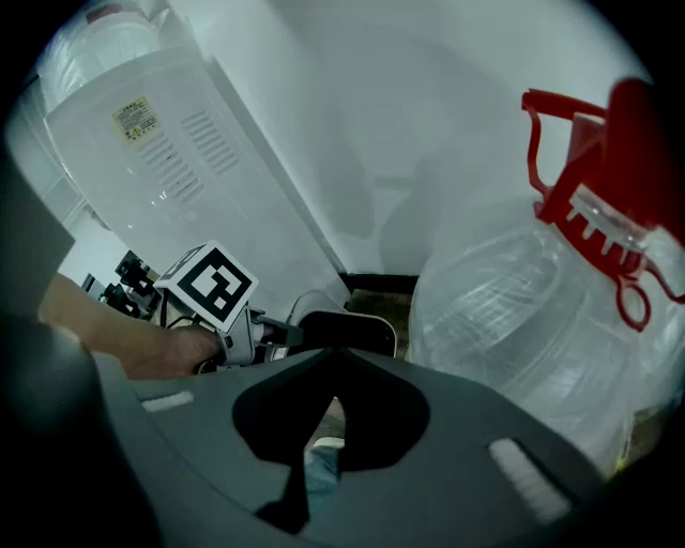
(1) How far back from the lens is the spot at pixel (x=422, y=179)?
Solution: About 23.6cm.
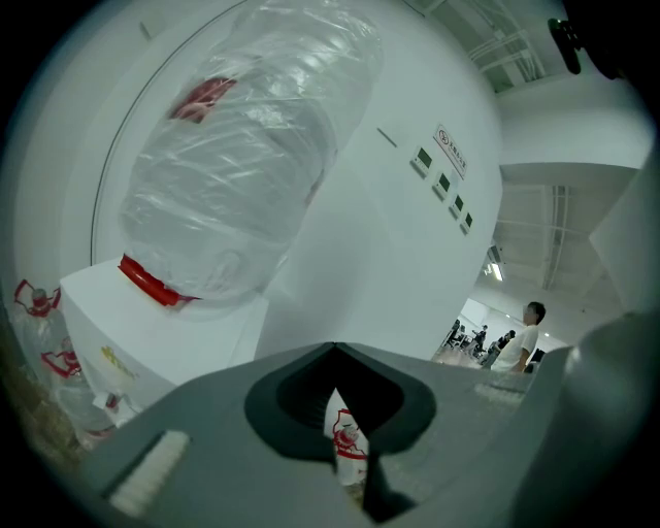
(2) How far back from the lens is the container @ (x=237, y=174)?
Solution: About 11.1cm.
